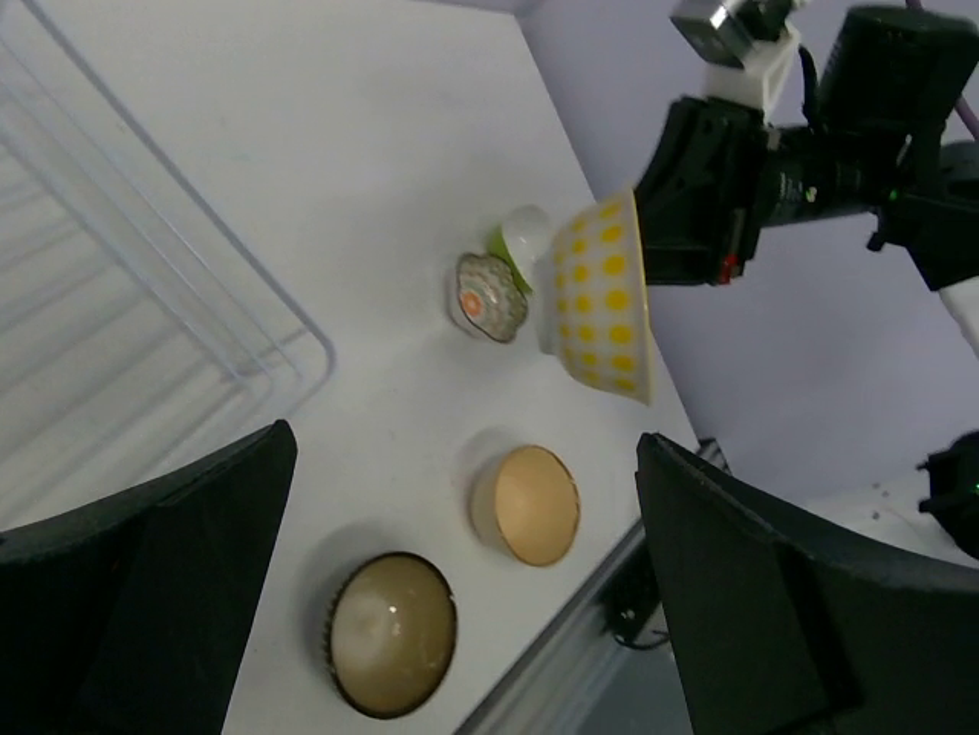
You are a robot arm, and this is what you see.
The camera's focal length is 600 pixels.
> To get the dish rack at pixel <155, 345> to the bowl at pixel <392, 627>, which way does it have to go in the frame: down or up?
Down
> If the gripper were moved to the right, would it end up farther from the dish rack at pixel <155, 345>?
Yes
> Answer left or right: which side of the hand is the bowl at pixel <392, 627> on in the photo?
Left
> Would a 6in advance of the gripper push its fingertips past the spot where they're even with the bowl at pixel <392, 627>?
Yes
